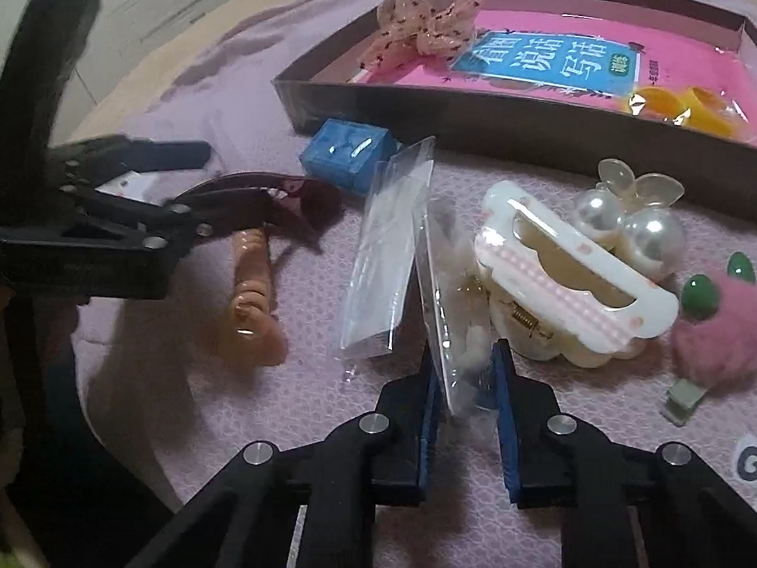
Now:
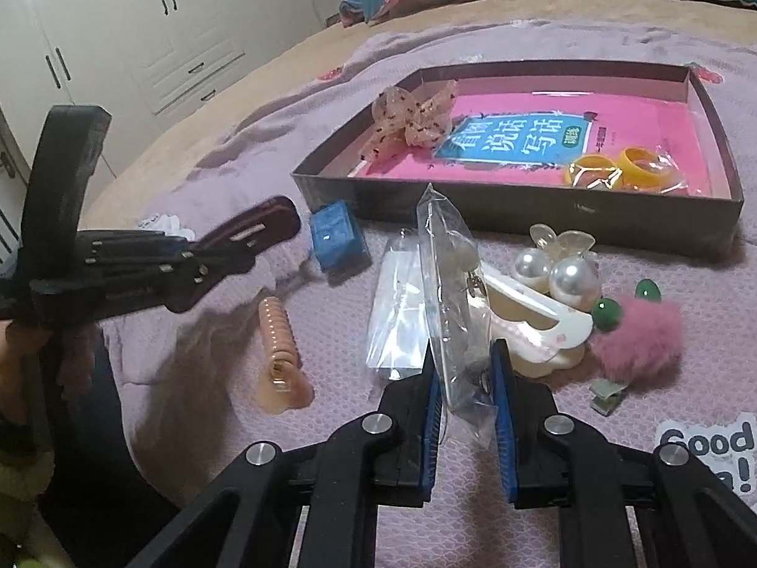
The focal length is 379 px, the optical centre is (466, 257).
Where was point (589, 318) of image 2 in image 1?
[673, 299]
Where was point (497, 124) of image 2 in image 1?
[527, 41]
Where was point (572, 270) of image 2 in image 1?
[655, 226]
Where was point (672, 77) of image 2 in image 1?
[724, 23]
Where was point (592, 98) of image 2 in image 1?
[636, 29]
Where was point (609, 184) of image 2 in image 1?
[678, 123]
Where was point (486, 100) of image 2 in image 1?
[511, 16]
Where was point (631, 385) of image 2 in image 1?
[713, 389]
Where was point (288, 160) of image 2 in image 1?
[272, 69]
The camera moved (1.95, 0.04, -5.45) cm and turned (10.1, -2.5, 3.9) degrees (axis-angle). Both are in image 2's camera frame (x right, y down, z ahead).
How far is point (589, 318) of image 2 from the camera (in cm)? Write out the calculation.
Match in image 1: (673, 299)
Lens distortion: too large to triangulate
Depth ≈ 15.1 cm
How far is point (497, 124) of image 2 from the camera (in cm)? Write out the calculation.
Match in image 1: (527, 41)
Lens distortion: too large to triangulate
Depth ≈ 32.5 cm
